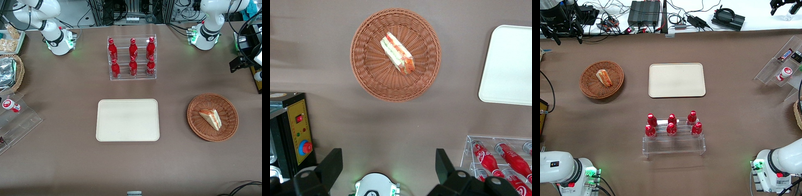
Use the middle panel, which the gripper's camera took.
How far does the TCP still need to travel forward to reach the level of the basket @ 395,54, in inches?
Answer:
Estimated 12.5 inches.
